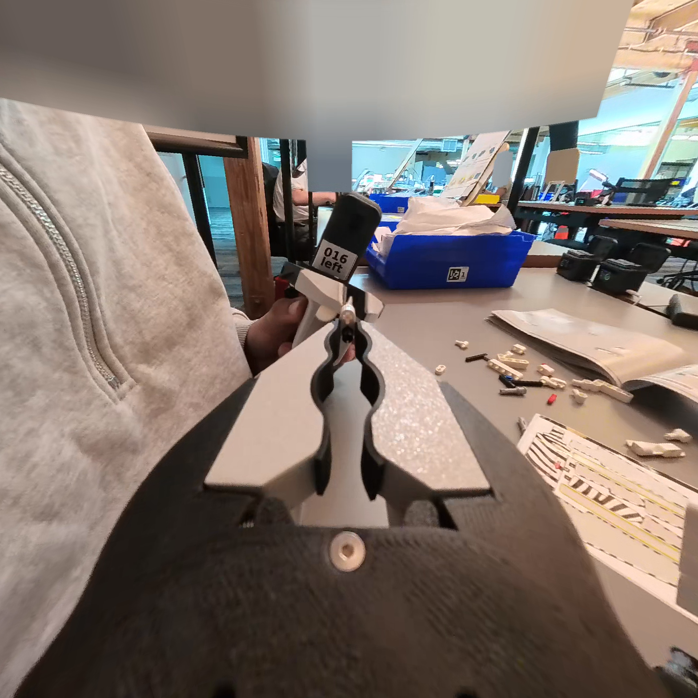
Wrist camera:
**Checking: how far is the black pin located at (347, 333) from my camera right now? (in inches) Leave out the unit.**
5.6

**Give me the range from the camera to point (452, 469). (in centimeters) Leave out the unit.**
6.8

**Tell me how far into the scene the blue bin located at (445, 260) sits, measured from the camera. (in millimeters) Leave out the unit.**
550

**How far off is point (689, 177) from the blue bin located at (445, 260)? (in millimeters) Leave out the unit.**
7118

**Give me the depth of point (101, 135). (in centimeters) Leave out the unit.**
17.9

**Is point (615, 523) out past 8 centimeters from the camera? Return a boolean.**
True

